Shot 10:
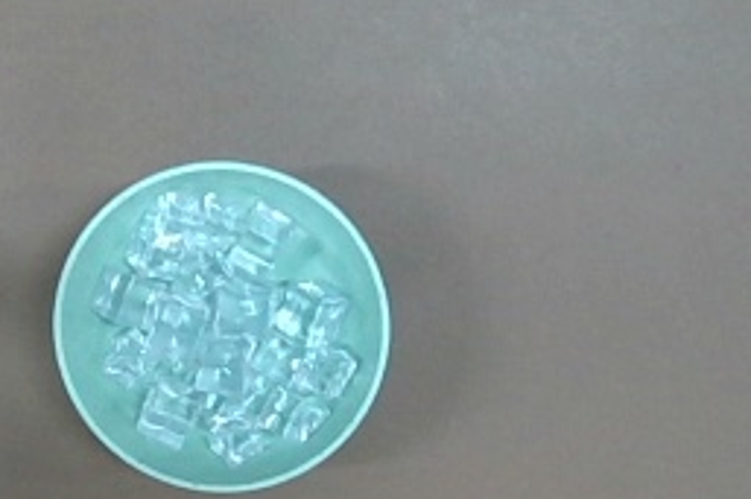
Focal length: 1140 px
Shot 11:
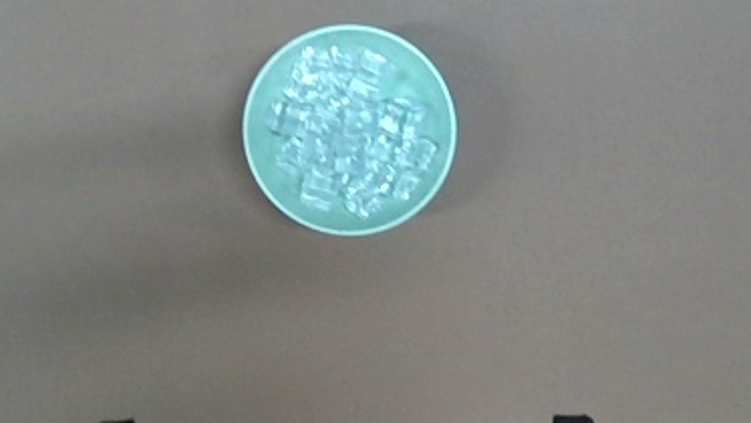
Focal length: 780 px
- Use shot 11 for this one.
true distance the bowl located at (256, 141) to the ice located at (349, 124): 0.062 meters
